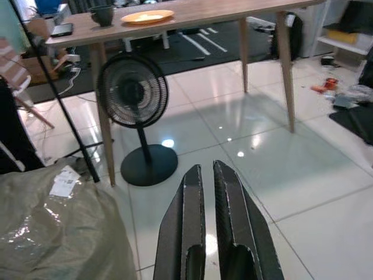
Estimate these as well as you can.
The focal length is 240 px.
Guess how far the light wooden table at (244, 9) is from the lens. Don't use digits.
ninety centimetres
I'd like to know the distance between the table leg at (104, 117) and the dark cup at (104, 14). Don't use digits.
thirty-eight centimetres
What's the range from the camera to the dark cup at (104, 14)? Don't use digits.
eighty-six centimetres
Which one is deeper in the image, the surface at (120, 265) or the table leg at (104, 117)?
the table leg at (104, 117)
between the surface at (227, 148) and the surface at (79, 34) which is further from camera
the surface at (227, 148)
